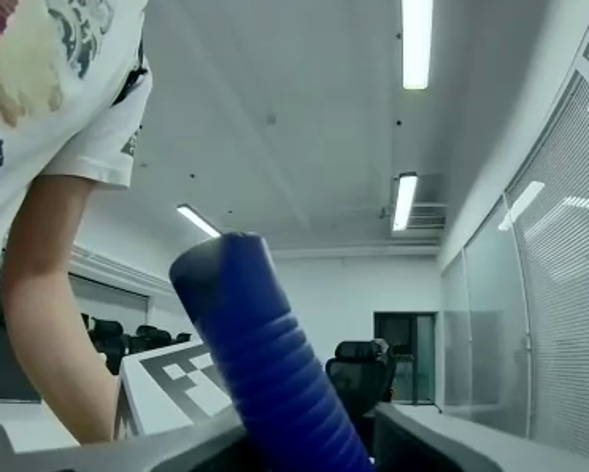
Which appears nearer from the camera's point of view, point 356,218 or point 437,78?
point 437,78

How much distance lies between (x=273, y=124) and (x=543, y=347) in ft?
11.42

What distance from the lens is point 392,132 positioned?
2987mm

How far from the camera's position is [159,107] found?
8.870ft

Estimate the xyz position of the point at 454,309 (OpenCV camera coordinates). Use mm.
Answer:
(2381, 1012, 2935)

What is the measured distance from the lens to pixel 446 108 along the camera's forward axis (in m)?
2.50

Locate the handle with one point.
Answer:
[281, 393]

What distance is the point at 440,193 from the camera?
147.34 inches

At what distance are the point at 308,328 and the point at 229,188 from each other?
2938mm

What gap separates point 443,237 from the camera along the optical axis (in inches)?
143.37

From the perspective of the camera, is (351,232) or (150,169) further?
(351,232)

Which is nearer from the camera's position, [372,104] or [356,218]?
[372,104]

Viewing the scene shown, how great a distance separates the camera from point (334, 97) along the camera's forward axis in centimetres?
260.6

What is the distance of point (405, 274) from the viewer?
4.24 metres

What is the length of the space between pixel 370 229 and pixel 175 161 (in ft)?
11.93

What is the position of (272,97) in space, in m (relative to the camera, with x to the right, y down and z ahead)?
(-0.275, -1.581, 2.655)

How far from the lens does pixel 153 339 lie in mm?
3099

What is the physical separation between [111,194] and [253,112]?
3.10m
